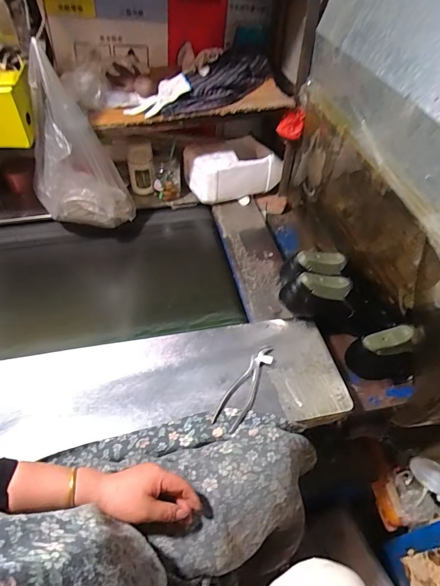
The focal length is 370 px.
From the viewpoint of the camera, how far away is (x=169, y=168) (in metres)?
1.066

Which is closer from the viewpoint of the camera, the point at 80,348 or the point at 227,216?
the point at 80,348

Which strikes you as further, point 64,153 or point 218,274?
point 218,274

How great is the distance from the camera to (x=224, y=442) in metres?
0.616

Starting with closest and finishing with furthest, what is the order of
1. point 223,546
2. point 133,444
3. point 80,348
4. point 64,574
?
point 64,574 → point 223,546 → point 133,444 → point 80,348

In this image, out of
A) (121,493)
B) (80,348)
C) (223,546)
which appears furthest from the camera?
(80,348)

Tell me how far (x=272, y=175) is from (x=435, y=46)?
0.573m

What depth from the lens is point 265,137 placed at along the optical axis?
4.156 feet

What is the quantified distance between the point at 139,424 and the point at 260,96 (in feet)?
2.828

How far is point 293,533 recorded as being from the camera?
714 millimetres

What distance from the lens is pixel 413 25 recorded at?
1.932 feet

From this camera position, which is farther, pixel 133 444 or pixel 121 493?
pixel 133 444

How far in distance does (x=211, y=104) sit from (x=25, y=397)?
0.751m

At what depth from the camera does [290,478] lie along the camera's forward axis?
60.5 cm

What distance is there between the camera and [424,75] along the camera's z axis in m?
0.565

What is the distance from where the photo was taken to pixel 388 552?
38.86 inches

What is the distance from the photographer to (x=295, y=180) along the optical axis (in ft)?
3.594

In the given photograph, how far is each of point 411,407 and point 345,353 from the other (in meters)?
0.167

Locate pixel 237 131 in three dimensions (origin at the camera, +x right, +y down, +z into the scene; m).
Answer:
(0.058, -0.530, 1.231)

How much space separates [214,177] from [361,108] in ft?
1.419

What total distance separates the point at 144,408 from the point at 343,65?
778 mm

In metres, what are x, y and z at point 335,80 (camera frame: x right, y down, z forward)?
(0.249, -0.459, 0.810)

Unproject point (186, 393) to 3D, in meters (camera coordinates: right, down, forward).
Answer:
(-0.063, 0.186, 0.693)
